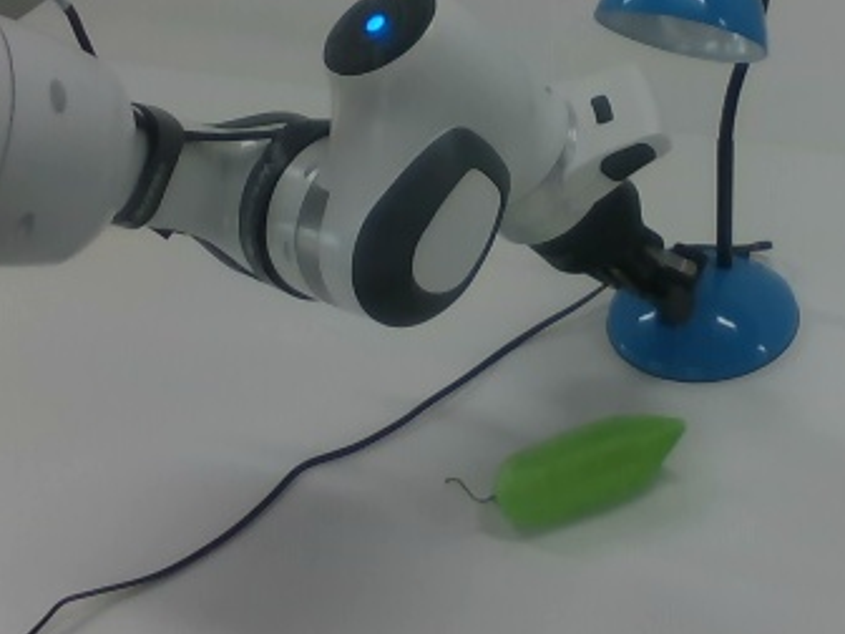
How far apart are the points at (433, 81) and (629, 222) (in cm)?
19.7
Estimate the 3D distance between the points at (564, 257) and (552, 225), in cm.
4.6
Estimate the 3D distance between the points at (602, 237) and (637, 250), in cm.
3.3
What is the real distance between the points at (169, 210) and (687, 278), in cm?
32.5
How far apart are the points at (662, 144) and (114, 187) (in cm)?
34.1
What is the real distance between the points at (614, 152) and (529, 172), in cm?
5.2
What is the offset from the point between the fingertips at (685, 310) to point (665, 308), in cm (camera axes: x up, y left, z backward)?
0.4, 1.7, 2.7
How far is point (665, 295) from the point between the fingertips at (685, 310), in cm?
5.0
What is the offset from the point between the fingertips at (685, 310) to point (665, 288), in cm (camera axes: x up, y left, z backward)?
1.9, 1.9, 4.8
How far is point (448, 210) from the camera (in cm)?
79.5
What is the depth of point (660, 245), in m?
0.959
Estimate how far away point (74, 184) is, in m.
0.637
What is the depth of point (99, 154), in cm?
64.4
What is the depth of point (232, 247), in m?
0.860
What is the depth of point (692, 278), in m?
0.952
